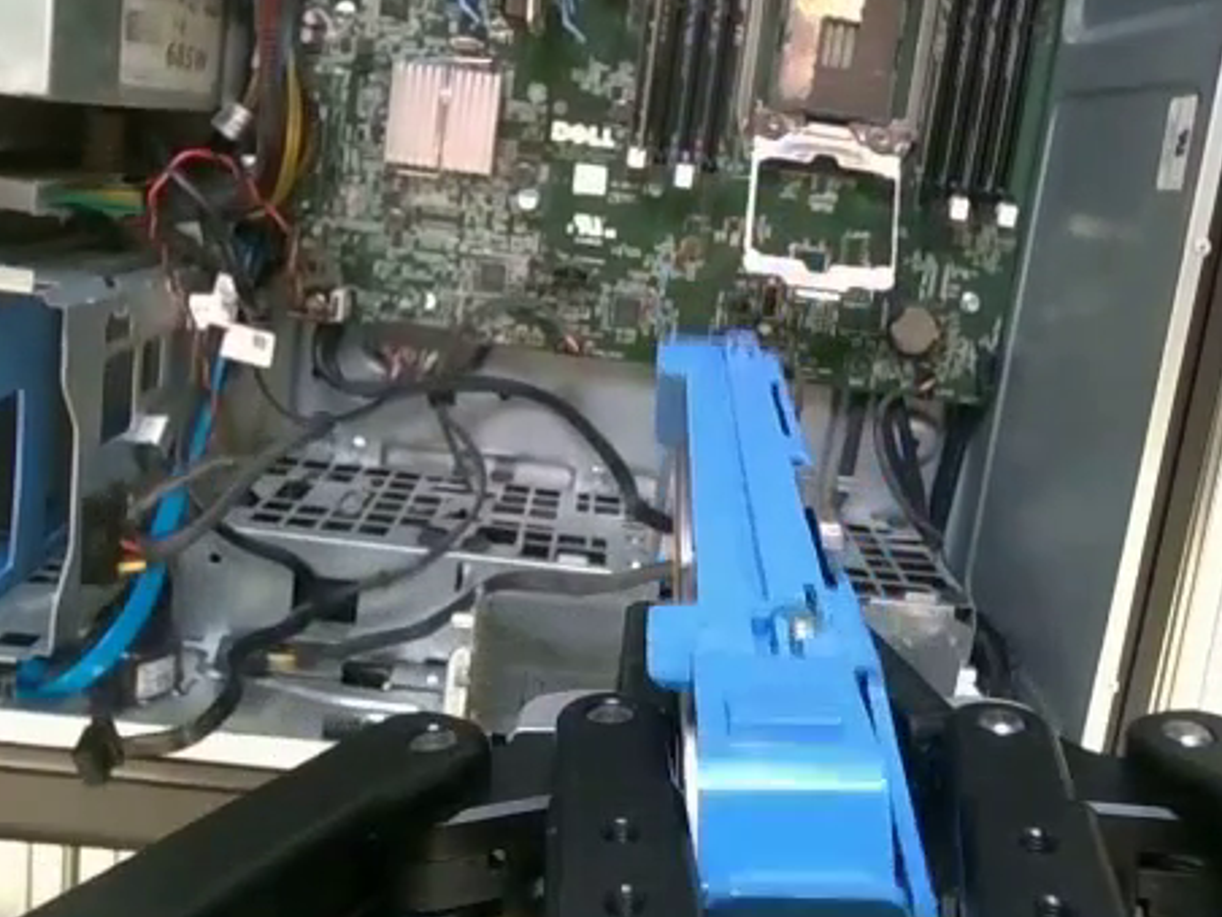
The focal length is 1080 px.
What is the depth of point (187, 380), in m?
0.396
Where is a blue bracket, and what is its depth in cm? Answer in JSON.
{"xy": [807, 829], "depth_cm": 9.5}
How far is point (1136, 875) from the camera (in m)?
0.106
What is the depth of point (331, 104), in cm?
44.5
